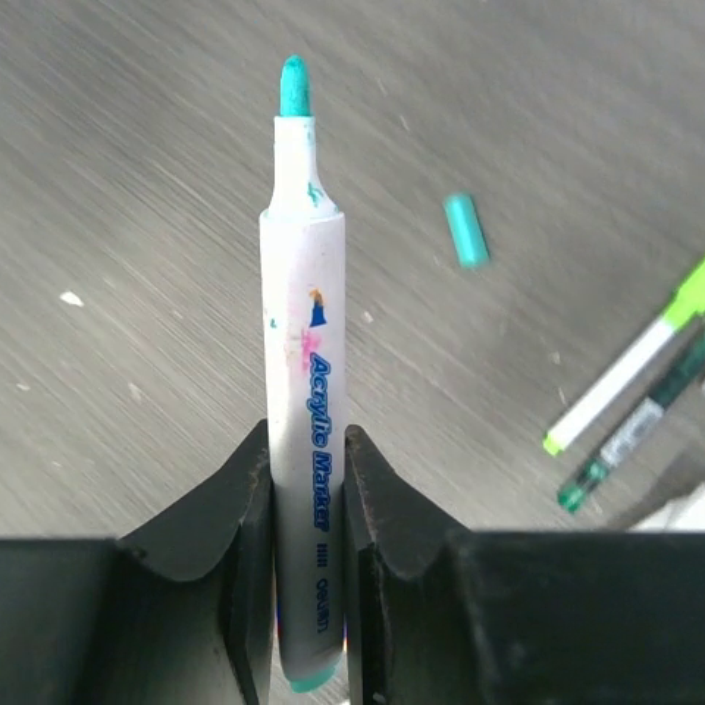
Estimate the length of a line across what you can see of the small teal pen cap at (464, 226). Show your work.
Physical span ~ 3.3 cm
Opposite edges: (455, 194), (476, 266)
Apparent span = sqrt((476 - 455)**2 + (266 - 194)**2) = 75 px
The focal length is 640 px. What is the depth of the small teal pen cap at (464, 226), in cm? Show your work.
Distance = focal length * physical span / apparent span = 640 * 3.3 / 75 = 28.2 cm
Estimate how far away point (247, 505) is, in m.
0.093
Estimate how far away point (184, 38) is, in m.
0.322
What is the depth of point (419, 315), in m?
0.298
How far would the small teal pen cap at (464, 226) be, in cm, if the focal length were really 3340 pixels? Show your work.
Distance = focal length * physical span / apparent span = 3340 * 3.3 / 75 = 147.0 cm
